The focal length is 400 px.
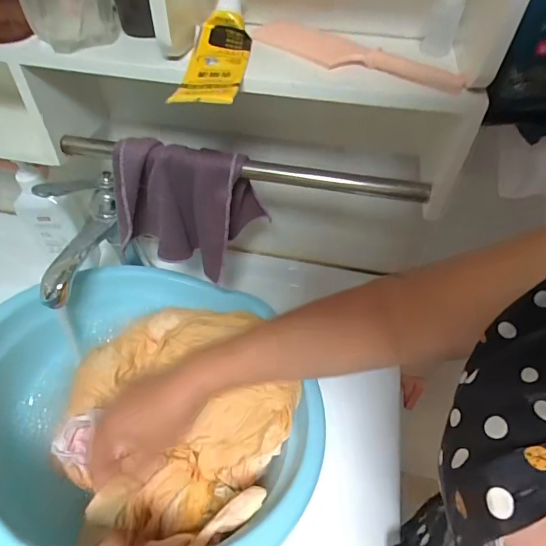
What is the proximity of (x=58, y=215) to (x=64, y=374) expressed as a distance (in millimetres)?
214

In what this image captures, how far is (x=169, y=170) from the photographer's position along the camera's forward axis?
401 millimetres

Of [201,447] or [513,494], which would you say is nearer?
[513,494]

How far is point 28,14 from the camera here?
1.047ft

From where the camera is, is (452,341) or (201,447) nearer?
(452,341)

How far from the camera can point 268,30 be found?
0.352 m

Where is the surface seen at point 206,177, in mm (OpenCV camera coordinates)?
(-66, -96, 397)

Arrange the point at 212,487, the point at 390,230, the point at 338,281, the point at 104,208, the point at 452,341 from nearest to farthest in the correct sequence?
the point at 452,341 < the point at 212,487 < the point at 104,208 < the point at 390,230 < the point at 338,281

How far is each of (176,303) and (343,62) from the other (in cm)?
38.6

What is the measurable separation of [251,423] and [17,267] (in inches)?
18.12

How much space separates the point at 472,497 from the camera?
20.2cm

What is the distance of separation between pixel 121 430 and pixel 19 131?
32.4 centimetres

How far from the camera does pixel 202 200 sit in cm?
41.5

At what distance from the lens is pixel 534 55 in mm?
277

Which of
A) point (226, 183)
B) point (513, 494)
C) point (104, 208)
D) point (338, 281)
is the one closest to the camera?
point (513, 494)

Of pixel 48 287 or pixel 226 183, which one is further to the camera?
pixel 48 287

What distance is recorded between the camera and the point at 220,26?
34.7 cm

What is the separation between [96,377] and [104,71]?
1.132 feet

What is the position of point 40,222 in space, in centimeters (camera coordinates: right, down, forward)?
(-31.9, -7.0, 53.9)

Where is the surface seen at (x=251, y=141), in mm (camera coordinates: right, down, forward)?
(-26, -160, 480)

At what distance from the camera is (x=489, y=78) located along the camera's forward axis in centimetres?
28.0

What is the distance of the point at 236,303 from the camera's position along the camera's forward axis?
1.895 ft
